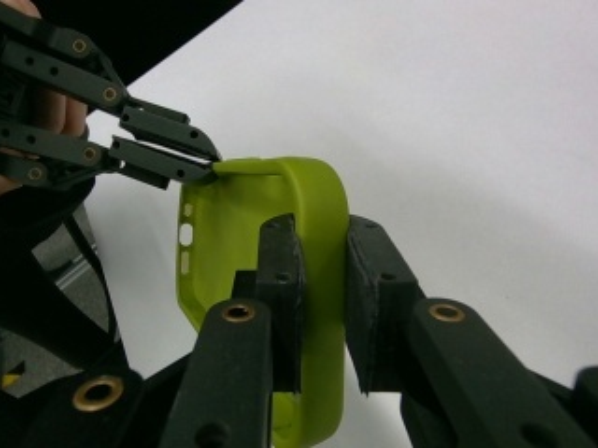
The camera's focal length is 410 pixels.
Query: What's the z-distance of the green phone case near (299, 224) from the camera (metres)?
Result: 0.095 metres
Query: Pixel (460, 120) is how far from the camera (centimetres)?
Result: 26.7 centimetres
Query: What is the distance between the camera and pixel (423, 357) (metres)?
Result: 0.066 metres
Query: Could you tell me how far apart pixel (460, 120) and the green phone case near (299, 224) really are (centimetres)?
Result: 21.2 centimetres
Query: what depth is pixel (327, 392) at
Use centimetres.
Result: 9.5 centimetres
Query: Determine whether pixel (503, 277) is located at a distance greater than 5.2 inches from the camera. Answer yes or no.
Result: yes
